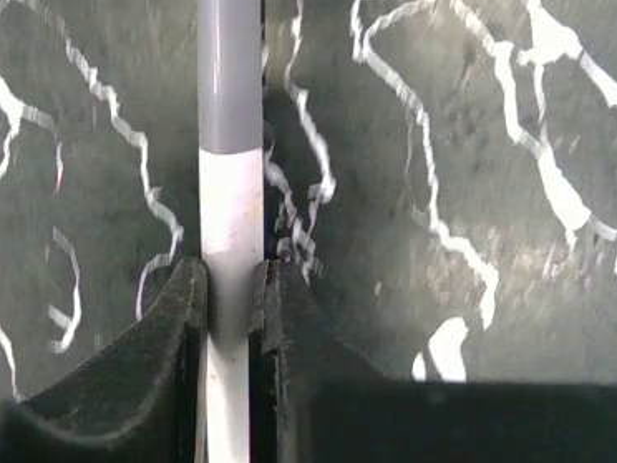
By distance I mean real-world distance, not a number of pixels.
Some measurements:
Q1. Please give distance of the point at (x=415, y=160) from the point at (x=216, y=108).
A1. 4.1 centimetres.

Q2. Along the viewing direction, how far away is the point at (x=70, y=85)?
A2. 14.1 centimetres.

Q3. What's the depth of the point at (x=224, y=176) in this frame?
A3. 13.6 centimetres.

